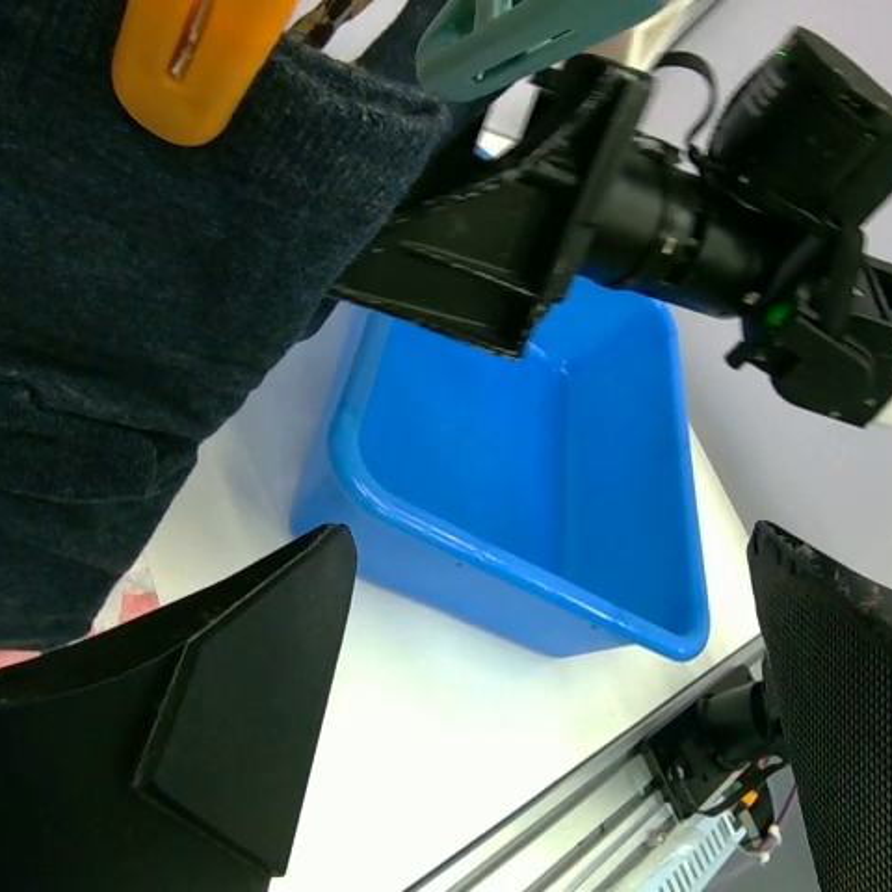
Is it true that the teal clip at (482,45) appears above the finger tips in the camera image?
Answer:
Yes.
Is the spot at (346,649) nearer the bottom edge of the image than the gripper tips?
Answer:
Yes.
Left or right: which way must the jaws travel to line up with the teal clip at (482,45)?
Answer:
The teal clip at (482,45)? left.
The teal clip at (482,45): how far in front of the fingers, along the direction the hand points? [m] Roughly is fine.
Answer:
That'd be 0.06 meters.
